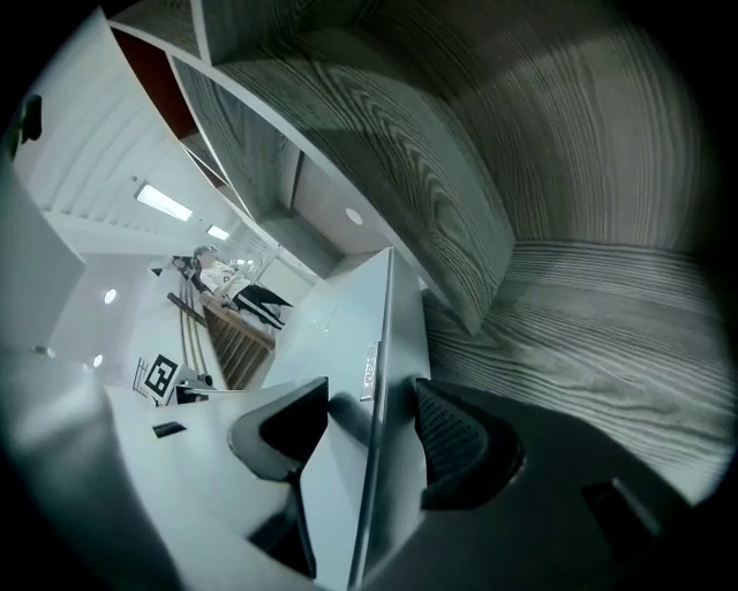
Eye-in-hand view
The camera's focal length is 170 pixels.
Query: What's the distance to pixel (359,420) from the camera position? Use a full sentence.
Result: The distance from the camera to pixel (359,420) is 8.2 centimetres.
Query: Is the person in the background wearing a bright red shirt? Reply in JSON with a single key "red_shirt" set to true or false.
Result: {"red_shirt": false}
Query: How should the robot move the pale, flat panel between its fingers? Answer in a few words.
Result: Grip its edge and move it slowly
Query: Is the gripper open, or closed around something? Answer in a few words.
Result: Nearly closed, around a panel's edge
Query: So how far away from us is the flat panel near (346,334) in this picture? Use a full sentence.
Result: Relative to the camera, the flat panel near (346,334) sits at a depth of 13.1 centimetres.
